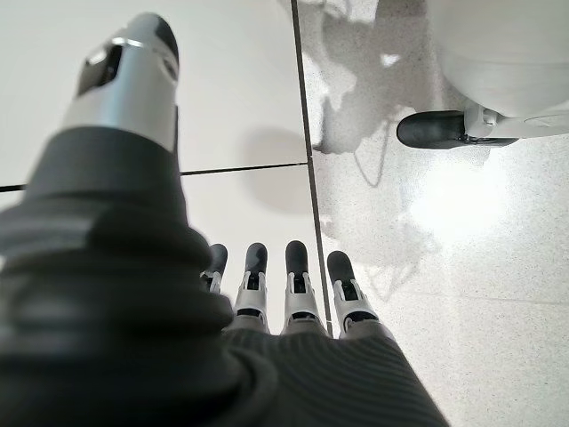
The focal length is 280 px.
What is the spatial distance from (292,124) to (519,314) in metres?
0.540

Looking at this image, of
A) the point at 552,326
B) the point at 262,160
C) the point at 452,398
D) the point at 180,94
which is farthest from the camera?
the point at 452,398

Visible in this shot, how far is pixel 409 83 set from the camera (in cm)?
53.3

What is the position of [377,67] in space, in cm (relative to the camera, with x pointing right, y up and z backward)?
(21.7, 25.3, -55.1)

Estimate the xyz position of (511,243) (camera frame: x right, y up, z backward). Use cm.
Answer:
(43.9, -8.1, -51.3)

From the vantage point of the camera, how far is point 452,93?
509mm

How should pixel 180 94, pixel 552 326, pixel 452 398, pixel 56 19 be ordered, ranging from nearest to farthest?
1. pixel 56 19
2. pixel 180 94
3. pixel 552 326
4. pixel 452 398

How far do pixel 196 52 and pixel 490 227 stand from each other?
0.568m

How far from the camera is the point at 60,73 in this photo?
188 mm

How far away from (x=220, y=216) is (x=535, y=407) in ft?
2.339

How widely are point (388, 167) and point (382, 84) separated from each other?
0.526ft

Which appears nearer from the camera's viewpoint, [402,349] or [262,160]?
[262,160]

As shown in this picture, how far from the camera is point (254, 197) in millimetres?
382

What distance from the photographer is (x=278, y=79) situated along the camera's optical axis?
0.464 metres

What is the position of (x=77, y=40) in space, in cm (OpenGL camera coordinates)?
(-12.9, 10.8, -19.8)

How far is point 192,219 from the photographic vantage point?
0.280 metres

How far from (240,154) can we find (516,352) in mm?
636

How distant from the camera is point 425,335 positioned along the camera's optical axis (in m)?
0.601

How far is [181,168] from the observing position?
27.1 centimetres

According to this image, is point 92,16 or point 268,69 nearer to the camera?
point 92,16

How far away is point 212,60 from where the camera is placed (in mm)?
322

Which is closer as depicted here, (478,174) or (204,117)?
(204,117)

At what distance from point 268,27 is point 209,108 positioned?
222 millimetres
